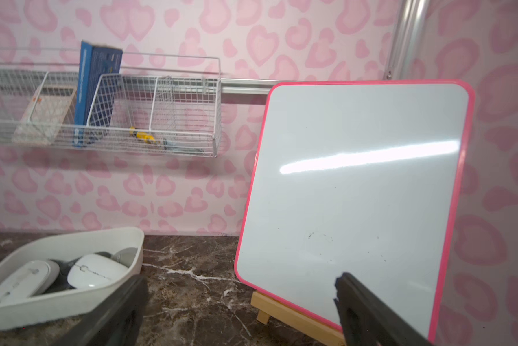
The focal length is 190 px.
Would a move to the left bring the gripper in line with the shallow white plastic storage box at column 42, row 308? Yes or no?
Yes.

Checking alignment with the smooth white mouse at column 94, row 271: does the arm go left or right? Use a full sentence.
Measured against the claw, the smooth white mouse at column 94, row 271 lies left.

What distance along the pointing axis separates the jaws from the shallow white plastic storage box, in centimeters? Use a full sentence.
Ignoring sideways offset, the shallow white plastic storage box is ahead of the fingertips along the tool axis by 13.0 cm.

From the tips of the fingers, how far forward along the approach axis is the smooth white mouse at column 94, row 271, in centimeters? Use a full sentence.
Looking down the gripper's axis, the fingertips are behind the smooth white mouse at column 94, row 271 by 18.6 cm.

